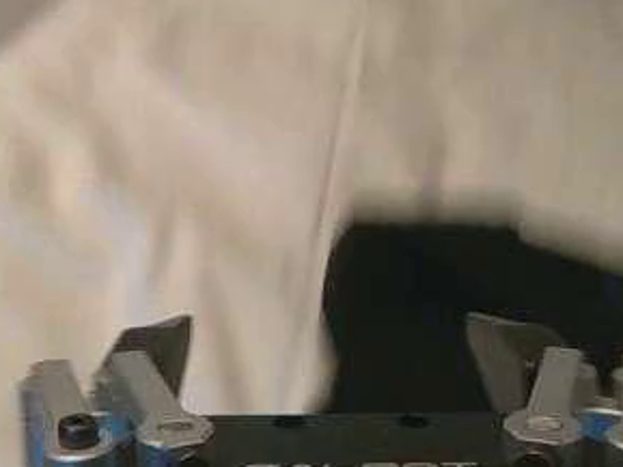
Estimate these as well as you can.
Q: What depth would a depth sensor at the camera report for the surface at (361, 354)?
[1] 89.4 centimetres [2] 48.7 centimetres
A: 2
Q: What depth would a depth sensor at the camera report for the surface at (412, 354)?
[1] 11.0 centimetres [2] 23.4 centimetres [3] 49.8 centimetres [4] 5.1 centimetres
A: 3
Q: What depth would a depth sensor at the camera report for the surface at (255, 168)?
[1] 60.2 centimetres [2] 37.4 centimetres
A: 1
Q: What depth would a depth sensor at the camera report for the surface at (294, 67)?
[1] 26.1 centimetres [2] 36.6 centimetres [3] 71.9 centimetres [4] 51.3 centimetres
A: 3
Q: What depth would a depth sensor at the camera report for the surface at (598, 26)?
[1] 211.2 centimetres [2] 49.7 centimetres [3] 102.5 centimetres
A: 3
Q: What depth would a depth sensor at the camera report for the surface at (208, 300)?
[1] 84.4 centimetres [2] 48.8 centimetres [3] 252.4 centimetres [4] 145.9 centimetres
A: 2
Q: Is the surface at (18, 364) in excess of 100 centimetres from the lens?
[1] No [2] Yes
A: 1
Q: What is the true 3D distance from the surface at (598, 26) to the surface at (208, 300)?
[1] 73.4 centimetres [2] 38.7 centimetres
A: 1
